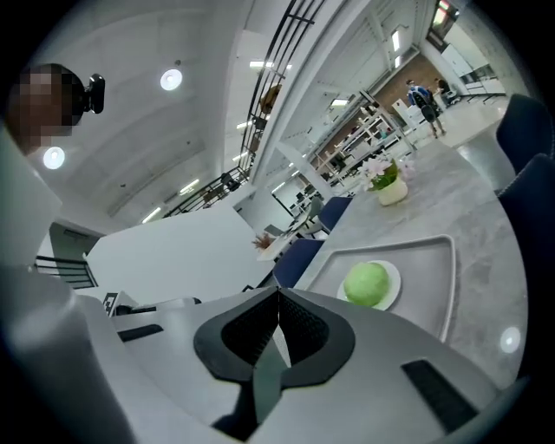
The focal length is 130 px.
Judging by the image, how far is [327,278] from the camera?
0.408m

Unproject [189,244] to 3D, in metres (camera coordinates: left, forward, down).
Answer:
(1.949, 2.532, 0.474)

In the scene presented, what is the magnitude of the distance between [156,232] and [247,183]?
372.1 centimetres

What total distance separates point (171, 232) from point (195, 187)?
589.1 cm

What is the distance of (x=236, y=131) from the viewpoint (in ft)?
18.352

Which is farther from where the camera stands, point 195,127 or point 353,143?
point 195,127

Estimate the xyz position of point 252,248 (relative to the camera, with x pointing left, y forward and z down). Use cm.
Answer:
(62.3, 312.6, 61.3)

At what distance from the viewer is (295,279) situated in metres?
0.639

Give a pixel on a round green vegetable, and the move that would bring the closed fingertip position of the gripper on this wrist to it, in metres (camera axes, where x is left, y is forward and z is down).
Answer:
(366, 284), offset (-0.178, 0.106, 0.065)

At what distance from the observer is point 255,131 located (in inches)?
140.59

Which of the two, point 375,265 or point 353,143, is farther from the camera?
point 353,143

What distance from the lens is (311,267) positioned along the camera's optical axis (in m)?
0.577

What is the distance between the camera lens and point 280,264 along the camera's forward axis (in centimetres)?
72.2

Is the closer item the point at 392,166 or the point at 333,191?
the point at 392,166

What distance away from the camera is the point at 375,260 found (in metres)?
0.299

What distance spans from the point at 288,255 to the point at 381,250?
526 mm

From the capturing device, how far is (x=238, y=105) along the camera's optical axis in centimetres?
421.6

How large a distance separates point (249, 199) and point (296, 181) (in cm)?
342.1
